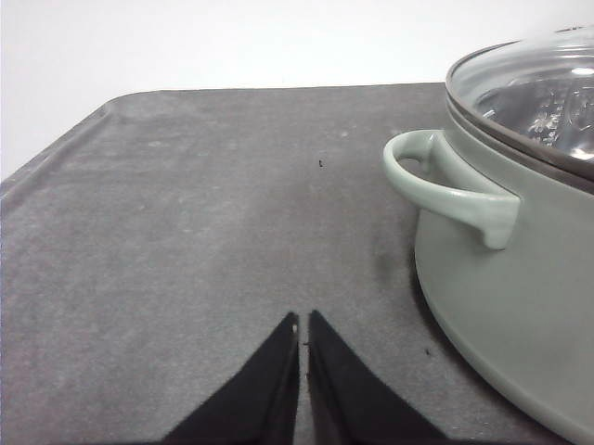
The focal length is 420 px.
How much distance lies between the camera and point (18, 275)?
0.33m

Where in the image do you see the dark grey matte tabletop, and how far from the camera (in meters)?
(187,232), 0.373 meters

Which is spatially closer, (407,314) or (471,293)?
(471,293)

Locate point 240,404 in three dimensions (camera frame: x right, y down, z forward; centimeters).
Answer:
(-1.3, 3.4, 7.8)

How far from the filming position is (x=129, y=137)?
564 mm

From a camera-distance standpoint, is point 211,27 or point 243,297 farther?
point 211,27

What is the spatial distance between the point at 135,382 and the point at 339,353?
196 mm

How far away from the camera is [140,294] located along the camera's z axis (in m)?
0.31

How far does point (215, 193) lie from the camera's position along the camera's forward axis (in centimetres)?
43.0

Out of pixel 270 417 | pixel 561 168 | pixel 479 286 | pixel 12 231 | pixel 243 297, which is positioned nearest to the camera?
pixel 270 417

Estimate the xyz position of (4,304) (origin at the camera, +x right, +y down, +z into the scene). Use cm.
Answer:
(-22.1, 6.0, 30.6)

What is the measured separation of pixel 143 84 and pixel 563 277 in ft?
2.38

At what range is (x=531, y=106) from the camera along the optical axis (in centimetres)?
28.4

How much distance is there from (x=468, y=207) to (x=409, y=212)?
0.22 metres

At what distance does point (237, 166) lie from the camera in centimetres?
47.9

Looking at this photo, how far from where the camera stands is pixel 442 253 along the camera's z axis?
0.741 ft

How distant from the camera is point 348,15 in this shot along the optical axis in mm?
658

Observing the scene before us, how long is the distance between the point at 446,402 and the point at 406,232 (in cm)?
15.9
